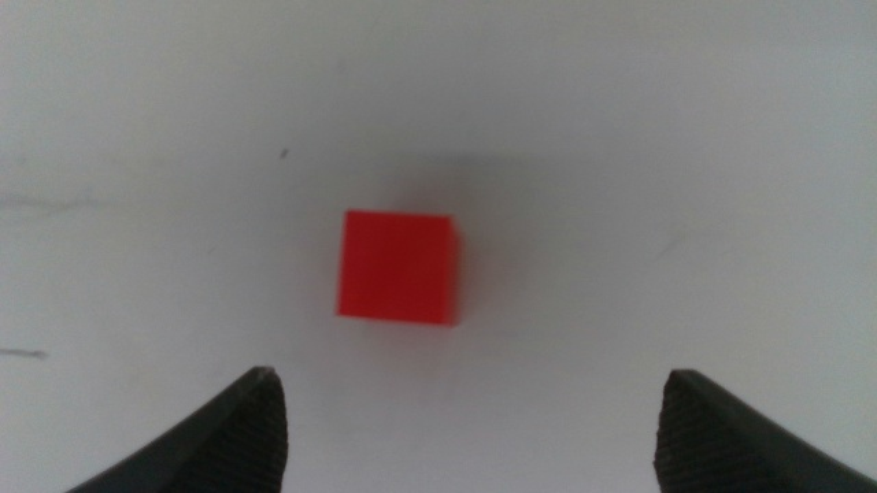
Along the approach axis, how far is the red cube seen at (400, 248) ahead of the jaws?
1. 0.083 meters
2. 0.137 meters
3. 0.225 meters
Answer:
2.
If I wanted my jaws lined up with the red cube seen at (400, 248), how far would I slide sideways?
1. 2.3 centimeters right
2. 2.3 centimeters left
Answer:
2.
